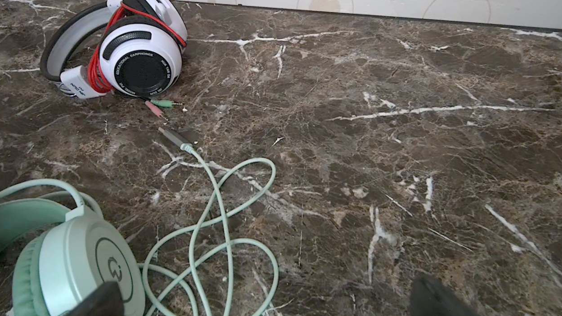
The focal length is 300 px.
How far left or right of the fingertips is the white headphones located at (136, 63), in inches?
Roughly 6.2 inches left.
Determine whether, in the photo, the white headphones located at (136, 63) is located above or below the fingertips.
In the photo, the white headphones located at (136, 63) is above the fingertips.
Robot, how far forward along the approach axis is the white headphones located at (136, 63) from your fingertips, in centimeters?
29.7 centimeters or so.
